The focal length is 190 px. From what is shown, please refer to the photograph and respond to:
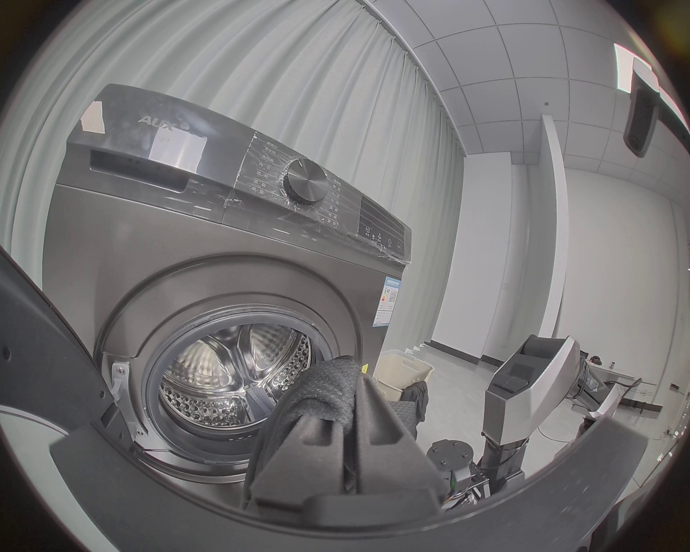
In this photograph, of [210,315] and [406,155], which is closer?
[210,315]

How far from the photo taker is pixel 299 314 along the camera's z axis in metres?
0.27

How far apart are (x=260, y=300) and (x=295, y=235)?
0.320 feet

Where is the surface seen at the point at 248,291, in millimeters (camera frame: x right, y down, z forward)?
(-121, 21, 219)

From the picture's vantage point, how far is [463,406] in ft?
3.28

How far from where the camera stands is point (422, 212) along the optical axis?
4.924 feet

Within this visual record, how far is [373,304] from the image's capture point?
37.3 centimetres

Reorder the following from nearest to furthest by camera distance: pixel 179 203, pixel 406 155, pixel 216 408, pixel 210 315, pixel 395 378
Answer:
pixel 179 203 < pixel 210 315 < pixel 216 408 < pixel 395 378 < pixel 406 155

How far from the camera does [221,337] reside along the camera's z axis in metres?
0.44

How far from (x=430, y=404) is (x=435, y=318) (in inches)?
53.45

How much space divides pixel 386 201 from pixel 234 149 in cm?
112.2

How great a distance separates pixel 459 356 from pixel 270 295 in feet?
8.32

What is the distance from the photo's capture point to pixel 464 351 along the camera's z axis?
1.99 m

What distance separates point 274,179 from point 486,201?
2872 mm

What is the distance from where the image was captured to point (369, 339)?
1.285 feet

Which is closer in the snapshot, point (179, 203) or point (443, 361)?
point (179, 203)

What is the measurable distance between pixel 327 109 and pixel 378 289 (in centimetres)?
98.6

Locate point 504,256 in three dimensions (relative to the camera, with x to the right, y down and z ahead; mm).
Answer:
(1960, -232, 1854)

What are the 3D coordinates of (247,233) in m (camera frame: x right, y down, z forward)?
(-0.110, -0.048, 0.194)

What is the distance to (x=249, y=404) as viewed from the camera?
1.528ft

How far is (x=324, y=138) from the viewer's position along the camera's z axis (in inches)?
31.12

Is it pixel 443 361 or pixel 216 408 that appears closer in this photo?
pixel 216 408

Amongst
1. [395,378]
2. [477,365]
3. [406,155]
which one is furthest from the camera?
[477,365]
